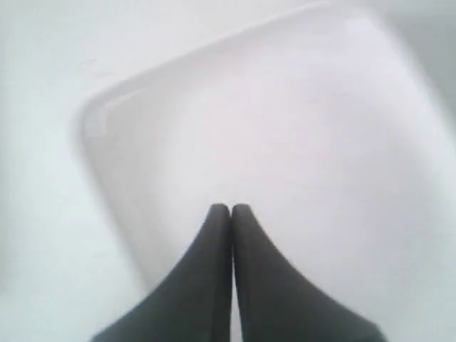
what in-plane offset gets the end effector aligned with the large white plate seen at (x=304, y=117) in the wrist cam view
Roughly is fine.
Right: 6 centimeters, then up: 1 centimeter.
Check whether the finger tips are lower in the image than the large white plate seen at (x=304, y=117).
Yes.
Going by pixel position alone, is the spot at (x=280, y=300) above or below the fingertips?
The spot at (x=280, y=300) appears below the fingertips in the picture.
